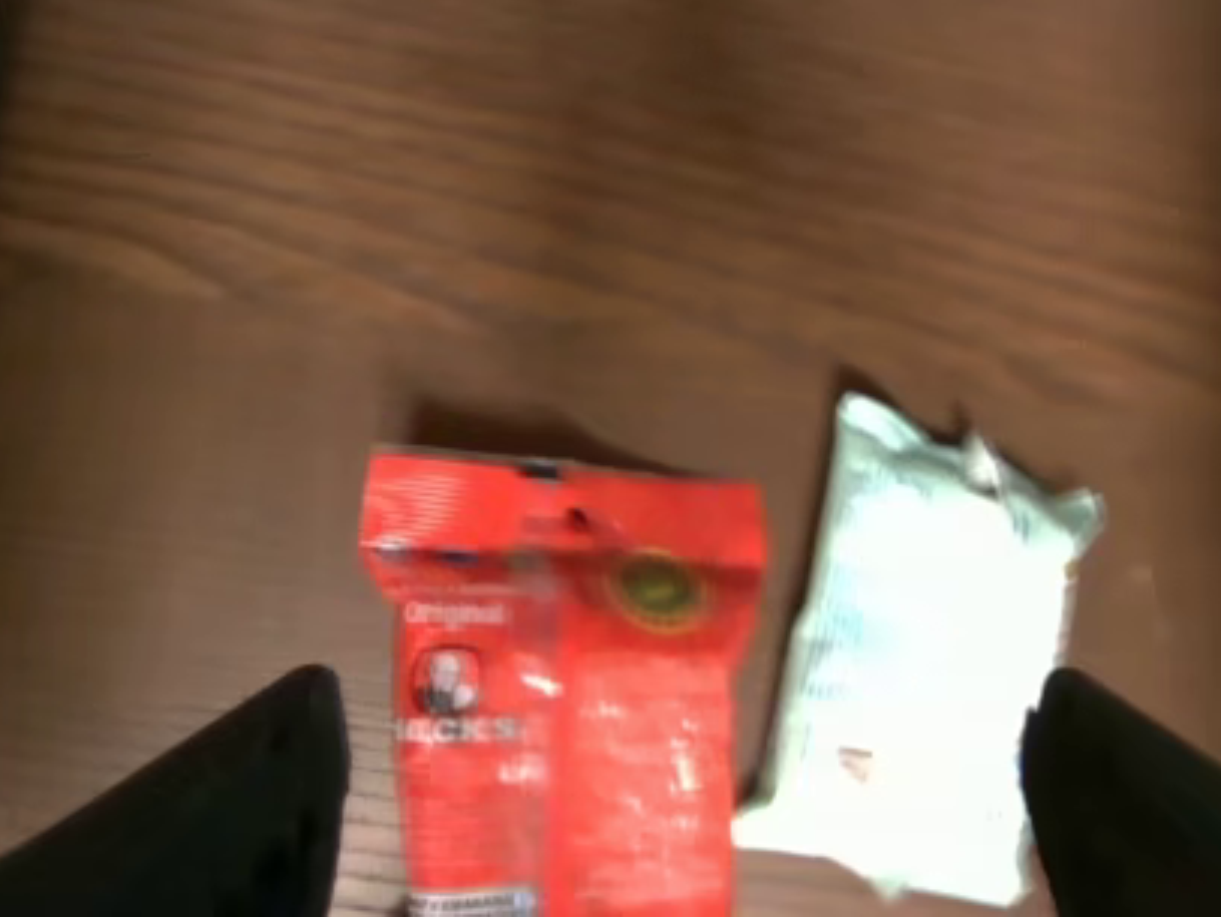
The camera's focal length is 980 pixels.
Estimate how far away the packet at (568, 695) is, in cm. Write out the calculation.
Actual size ≈ 8.7 cm
Opposite edges: (396, 680), (731, 710)
Apparent size = sqrt((731 - 396)^2 + (710 - 680)^2) = 336 px
Distance = focal length * actual size / apparent size = 980 * 8.7 / 336 = 25.4 cm
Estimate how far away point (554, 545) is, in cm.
26.5
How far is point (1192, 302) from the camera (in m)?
0.327
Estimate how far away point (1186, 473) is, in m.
0.318
